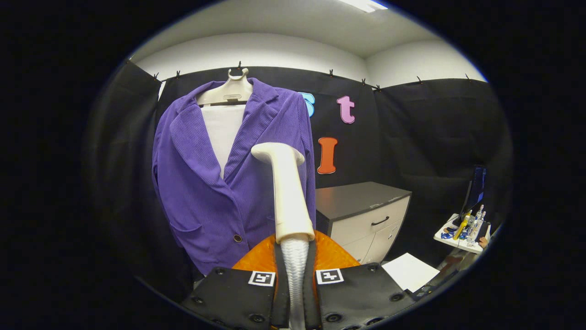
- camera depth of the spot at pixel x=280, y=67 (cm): 101.5
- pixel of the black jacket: Not found
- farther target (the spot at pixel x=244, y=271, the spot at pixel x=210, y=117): spot at pixel x=210, y=117
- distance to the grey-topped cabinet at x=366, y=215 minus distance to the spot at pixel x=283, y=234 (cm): 39.3
